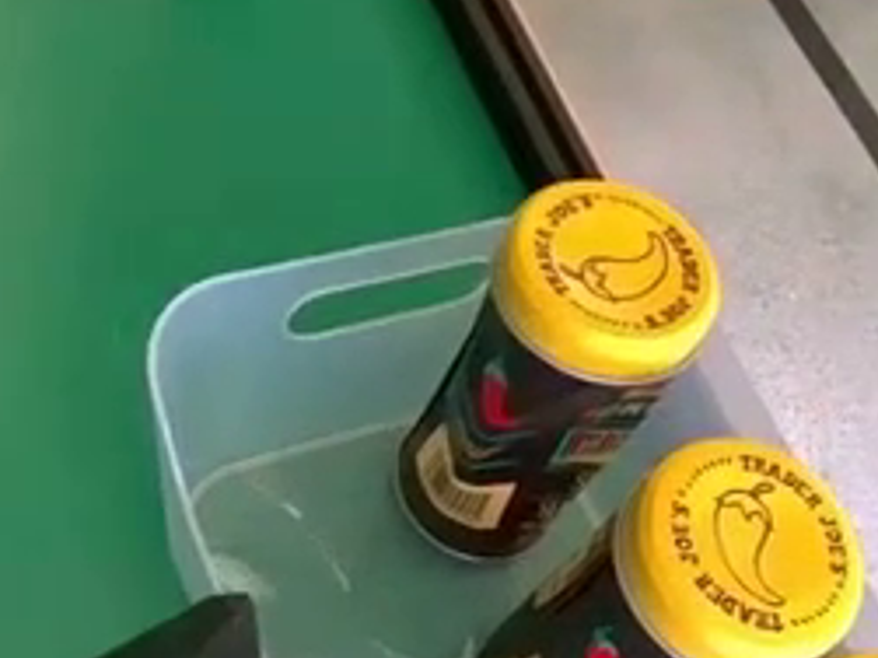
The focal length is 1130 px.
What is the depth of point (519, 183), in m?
0.400
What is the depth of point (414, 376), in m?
0.323
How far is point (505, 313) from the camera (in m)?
0.248
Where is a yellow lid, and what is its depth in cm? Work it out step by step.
Pixel: (606, 278)
Edge pixels: (512, 234), (706, 331)
Apparent span = √((706 − 512)² + (331 − 234)²) = 217 px
True span ≈ 4.7 cm
Distance from the camera = focal length × true span / apparent span = 1130 × 4.7 / 217 = 24.5 cm
